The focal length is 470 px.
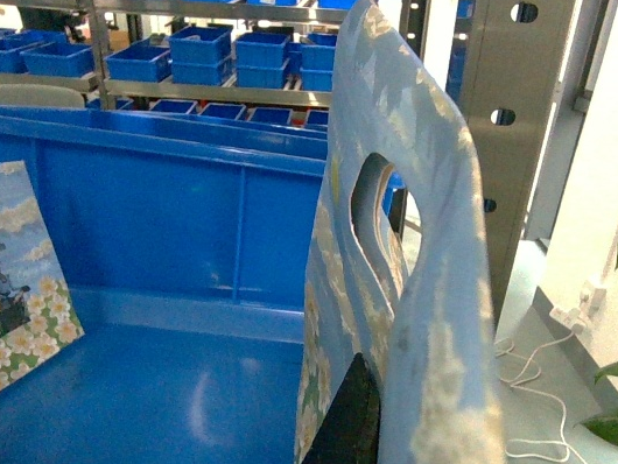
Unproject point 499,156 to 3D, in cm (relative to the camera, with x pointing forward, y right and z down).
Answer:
(25.7, 10.6, -4.1)

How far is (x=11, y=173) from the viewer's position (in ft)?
1.278

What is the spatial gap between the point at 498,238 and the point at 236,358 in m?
0.267

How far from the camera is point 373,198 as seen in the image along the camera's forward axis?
10.2 centimetres

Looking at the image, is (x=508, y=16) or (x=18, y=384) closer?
(x=508, y=16)

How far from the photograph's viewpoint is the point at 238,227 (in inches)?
17.91

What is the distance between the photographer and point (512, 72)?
240 millimetres

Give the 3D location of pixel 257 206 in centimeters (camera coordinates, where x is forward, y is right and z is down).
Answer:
(45.0, -4.8, -2.3)

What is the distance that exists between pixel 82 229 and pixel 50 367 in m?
0.134

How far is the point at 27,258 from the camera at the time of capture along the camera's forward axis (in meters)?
0.397

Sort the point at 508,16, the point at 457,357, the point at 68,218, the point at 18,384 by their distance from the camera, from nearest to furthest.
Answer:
the point at 457,357 → the point at 508,16 → the point at 18,384 → the point at 68,218

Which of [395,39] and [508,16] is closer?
[395,39]

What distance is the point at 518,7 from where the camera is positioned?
0.750ft

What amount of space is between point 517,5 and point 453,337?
224 millimetres

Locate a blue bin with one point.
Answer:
(184,216)

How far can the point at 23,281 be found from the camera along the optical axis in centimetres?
39.3

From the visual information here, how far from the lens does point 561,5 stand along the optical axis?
0.744ft

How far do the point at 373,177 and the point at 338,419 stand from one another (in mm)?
49
